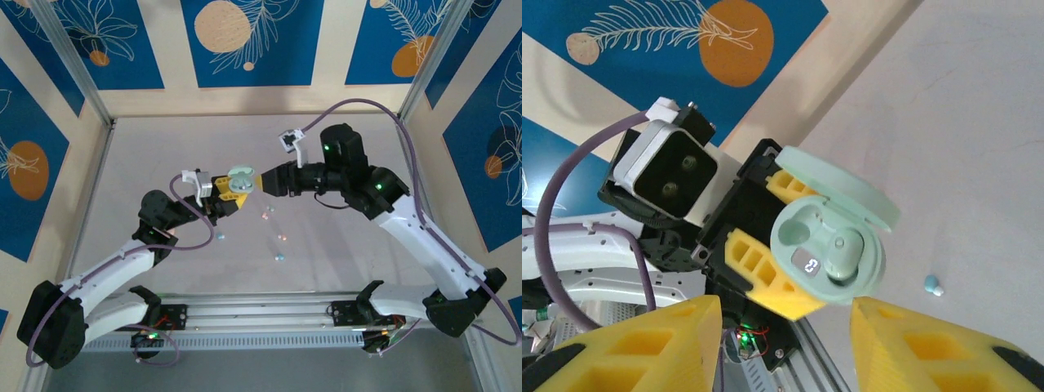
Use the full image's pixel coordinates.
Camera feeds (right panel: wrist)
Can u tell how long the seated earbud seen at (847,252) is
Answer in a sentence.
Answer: The real-world length of the seated earbud seen at (847,252) comes to approximately 0.9 in.
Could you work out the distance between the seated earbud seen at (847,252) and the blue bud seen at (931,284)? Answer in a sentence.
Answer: A string stretched from the seated earbud seen at (847,252) to the blue bud seen at (931,284) would measure 13.2 in.
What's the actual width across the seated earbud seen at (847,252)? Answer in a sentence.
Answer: The estimated width of the seated earbud seen at (847,252) is 0.5 in.
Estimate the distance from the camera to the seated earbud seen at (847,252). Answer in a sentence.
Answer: The seated earbud seen at (847,252) is at a depth of 5.2 in.
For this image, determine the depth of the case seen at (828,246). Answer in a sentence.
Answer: The distance between the lens and the case seen at (828,246) is 5.6 in.
